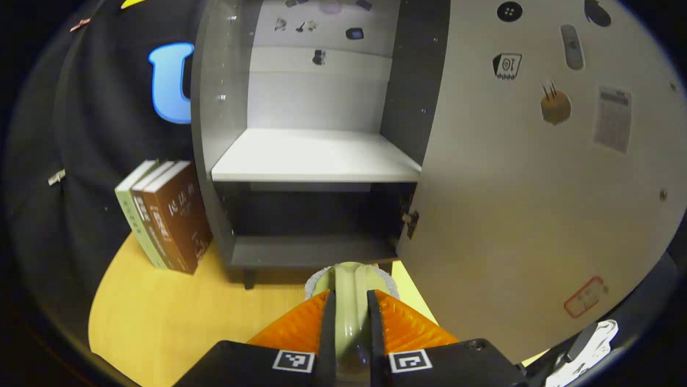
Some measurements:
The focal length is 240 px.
- Between the spot at column 321, row 77 and the spot at column 229, row 223, what's closest to the camera?
= spot at column 229, row 223
- Tell me the distance from the viewpoint to the grey cabinet at column 316, row 153. Measure in centimeters. Just the number.
= 41.8
- Estimate the camera's range to the spot at column 240, row 277. Measure in centimeters. Just the number.
= 48.2
- Please tell me the depth of the spot at column 234, row 200 as seen from the camera. Measure in centimeters. Just the number.
= 43.8
- Checking: how far is the spot at column 410, row 187 from my camera right now, in centimeters? Just the number.
= 42.1
- What's the range from the camera to the spot at column 337, row 217, in centimeters? Just the number.
= 53.8
- What's the distance from my viewpoint to the spot at column 240, row 335, in centimeters? Just the number.
= 35.0
- Q: distance between the spot at column 234, row 200 and the grey cabinet at column 316, row 153, in centimeters? Just the number.
= 20.2
